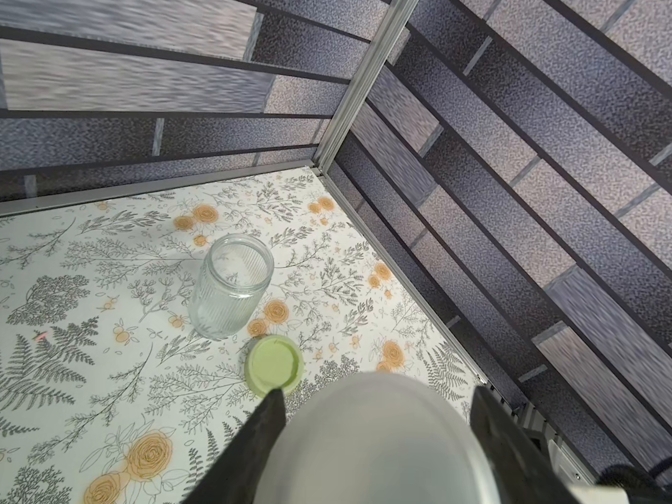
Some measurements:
### i wonder if the wide ribbed jar seen at column 235, row 275 is wider than 0.1 metres
Nope.

### Let me know the length of the wide ribbed jar seen at column 235, row 275. Reply in plain English.
close to 0.134 metres

### how far apart the wide ribbed jar seen at column 235, row 275 and the pale green lid seen at column 273, row 366
Reply in plain English.
They're about 0.155 metres apart.

